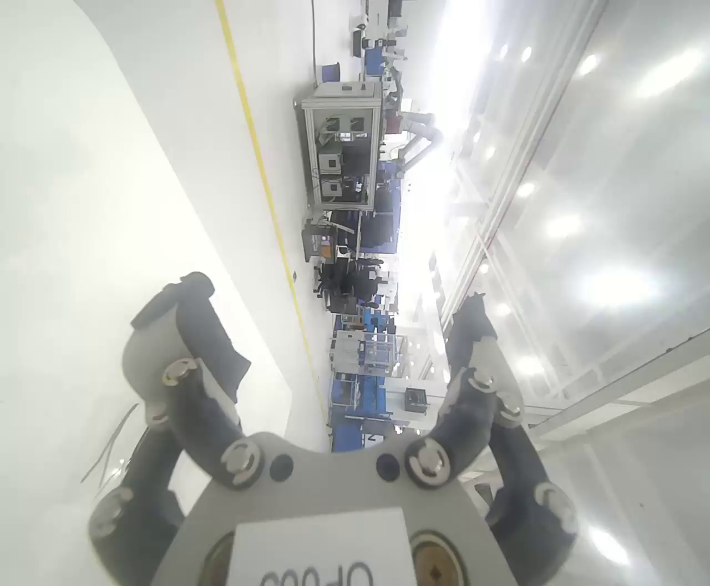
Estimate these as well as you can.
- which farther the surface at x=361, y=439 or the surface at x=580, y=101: the surface at x=361, y=439
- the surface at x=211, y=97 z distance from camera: 1.37 metres
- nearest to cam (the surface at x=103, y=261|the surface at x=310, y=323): the surface at x=103, y=261
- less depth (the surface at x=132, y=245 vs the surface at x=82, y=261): the surface at x=82, y=261
